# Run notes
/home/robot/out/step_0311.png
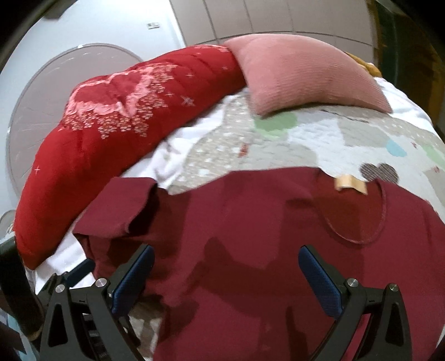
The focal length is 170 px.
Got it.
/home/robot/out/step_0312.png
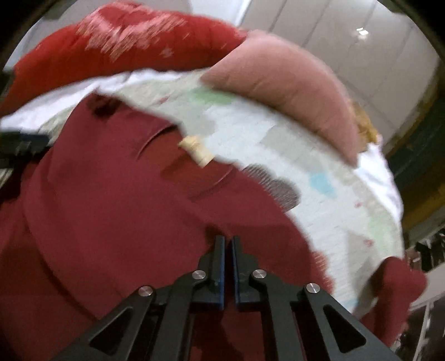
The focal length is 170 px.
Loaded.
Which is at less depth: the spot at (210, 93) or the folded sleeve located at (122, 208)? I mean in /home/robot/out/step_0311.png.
The folded sleeve located at (122, 208).
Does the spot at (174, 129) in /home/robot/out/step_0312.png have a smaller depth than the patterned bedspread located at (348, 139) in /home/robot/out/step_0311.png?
Yes.
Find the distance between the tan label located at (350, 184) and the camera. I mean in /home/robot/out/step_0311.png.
168 mm.
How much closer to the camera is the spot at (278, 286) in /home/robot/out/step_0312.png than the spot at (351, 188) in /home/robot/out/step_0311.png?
105 mm.
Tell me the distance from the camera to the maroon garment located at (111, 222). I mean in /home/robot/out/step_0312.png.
109 mm.
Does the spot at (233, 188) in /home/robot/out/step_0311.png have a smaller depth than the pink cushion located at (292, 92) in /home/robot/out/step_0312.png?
Yes.
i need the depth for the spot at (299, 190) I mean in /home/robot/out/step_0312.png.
209 mm.
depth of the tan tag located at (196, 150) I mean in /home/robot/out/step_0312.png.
184 mm.
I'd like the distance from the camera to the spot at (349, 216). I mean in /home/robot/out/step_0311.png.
154 mm.
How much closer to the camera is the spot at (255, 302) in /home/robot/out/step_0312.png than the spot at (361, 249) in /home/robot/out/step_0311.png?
66 mm.
